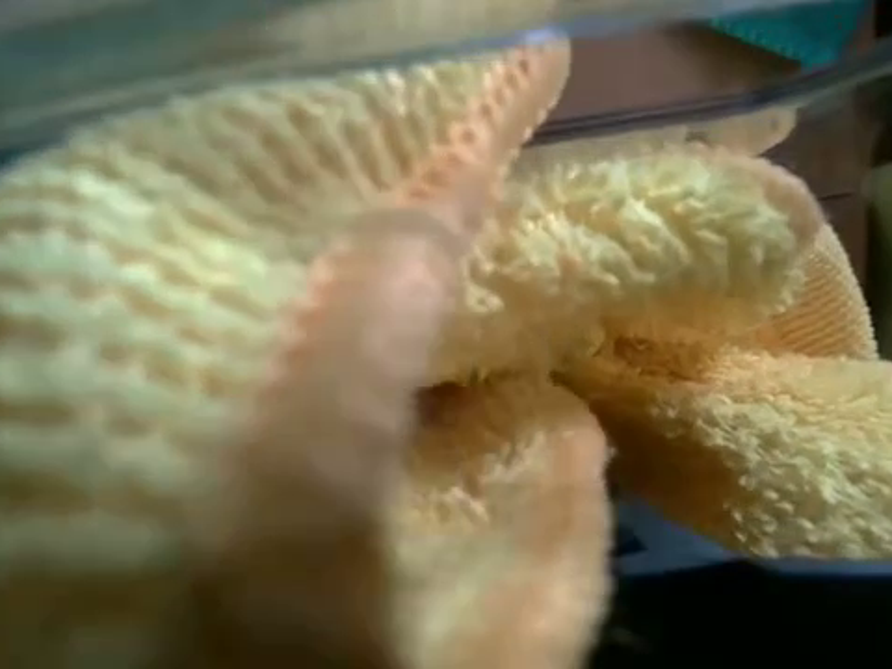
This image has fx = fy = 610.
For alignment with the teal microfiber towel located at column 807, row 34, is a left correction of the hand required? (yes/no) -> No.
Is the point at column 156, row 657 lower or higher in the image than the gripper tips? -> In the image, the point at column 156, row 657 appears lower than the gripper tips.
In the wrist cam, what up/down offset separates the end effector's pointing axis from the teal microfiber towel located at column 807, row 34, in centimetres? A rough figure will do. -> About 7 cm up.
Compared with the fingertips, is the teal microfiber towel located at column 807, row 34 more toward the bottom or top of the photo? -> The teal microfiber towel located at column 807, row 34 is nearer the top of the photo than the fingertips.
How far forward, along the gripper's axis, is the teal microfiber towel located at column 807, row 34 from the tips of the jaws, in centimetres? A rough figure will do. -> 3 cm in the pointing direction.
